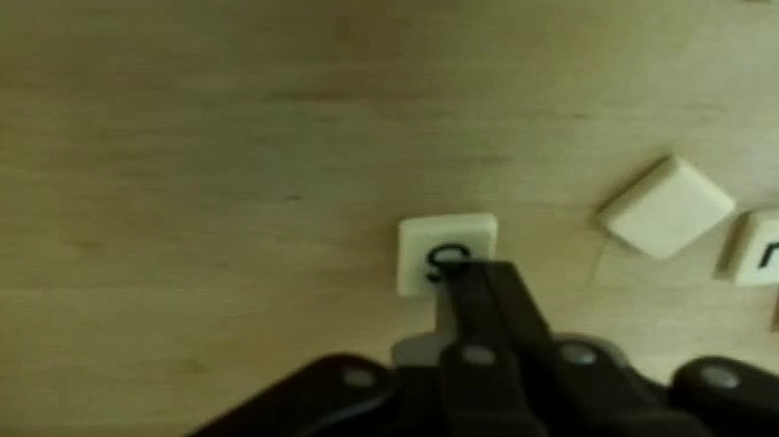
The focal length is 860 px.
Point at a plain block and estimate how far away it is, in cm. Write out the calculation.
Location: (668, 208)
Edge pixels: (626, 244), (710, 177)
Size in the image = √((710 - 626)² + (244 - 177)²) = 107 px
Real size ≈ 2.0 cm
Distance from the camera = focal length · real size / size in the image = 860 · 2.0 / 107 = 16.1 cm
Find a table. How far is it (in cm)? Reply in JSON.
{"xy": [127, 160], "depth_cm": 14.9}
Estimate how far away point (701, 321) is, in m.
0.19
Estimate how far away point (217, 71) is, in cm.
13.8
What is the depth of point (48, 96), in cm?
13.9
